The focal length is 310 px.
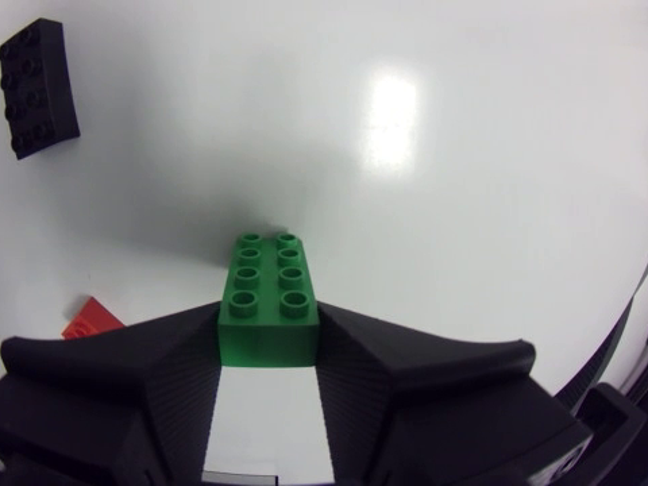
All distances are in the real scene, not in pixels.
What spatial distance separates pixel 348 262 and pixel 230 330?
84 millimetres

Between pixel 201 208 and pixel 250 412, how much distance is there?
0.545 ft

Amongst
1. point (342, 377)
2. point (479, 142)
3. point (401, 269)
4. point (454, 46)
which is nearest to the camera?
point (342, 377)

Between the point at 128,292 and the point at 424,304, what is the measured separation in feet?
0.568

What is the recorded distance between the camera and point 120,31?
87 mm

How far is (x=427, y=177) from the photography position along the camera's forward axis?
0.468 feet

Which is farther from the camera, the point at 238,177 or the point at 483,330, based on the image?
the point at 483,330

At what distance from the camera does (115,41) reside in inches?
3.48

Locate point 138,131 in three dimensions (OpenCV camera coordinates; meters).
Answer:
(-0.079, -0.049, 0.110)

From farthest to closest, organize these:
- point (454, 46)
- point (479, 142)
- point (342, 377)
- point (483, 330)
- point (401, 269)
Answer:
point (483, 330)
point (401, 269)
point (479, 142)
point (454, 46)
point (342, 377)

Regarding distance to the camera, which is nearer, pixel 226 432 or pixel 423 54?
pixel 423 54

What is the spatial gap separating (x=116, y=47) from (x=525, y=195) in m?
0.231

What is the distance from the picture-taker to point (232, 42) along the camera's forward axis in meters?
0.101

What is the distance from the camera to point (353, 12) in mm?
103

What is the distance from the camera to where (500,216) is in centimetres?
16.1

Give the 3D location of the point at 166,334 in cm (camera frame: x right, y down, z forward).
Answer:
(-3.3, 2.0, 5.8)

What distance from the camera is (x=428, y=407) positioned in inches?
1.53

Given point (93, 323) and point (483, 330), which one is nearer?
point (93, 323)

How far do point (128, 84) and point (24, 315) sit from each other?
189 mm

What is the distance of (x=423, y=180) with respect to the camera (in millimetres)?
143

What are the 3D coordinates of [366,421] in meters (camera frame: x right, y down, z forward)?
(0.009, 0.032, 0.048)

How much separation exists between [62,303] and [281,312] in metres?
0.160

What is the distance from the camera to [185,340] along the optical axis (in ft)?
0.190
